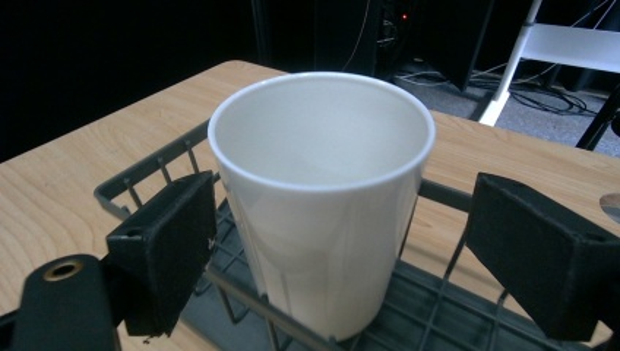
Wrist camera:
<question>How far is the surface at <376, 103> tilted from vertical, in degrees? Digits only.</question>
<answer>11</answer>
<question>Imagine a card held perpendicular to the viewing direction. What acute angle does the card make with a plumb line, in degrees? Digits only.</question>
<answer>40</answer>
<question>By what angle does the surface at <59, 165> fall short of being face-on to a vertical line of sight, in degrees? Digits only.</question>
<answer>0</answer>
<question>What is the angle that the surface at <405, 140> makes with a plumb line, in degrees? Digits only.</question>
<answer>3</answer>
